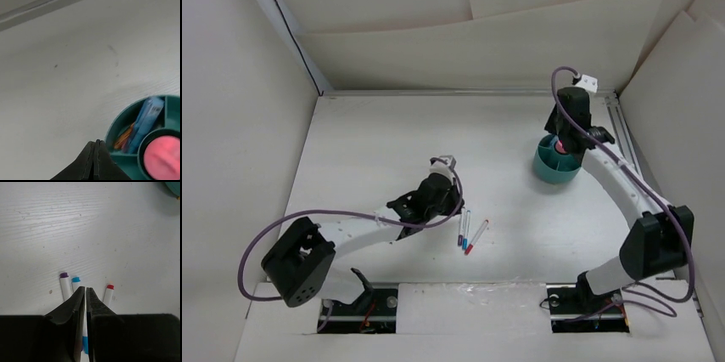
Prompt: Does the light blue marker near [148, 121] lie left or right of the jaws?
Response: right

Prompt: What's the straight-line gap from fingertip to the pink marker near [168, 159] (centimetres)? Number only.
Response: 7.6

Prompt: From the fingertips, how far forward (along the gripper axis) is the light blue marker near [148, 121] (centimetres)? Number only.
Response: 8.8

